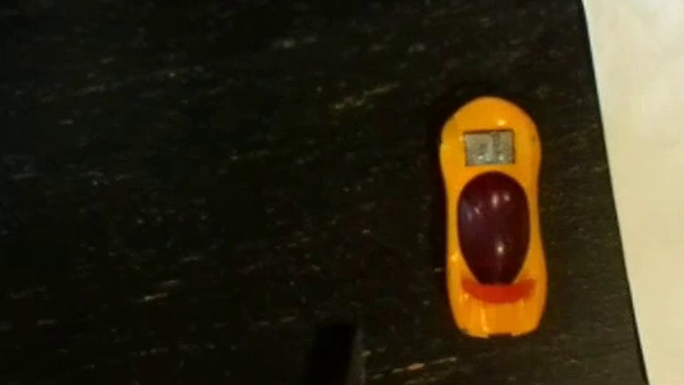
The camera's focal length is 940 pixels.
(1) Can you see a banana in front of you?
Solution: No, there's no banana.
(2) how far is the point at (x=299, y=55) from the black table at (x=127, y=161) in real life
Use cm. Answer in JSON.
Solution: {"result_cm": 6.4}
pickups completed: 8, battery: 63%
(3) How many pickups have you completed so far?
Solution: 8 pickups
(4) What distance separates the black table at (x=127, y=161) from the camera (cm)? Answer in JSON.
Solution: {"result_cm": 30.4}
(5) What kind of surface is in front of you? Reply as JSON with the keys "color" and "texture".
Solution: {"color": "black", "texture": "streaked with light marks"}
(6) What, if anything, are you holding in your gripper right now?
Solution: Nothing that can be seen
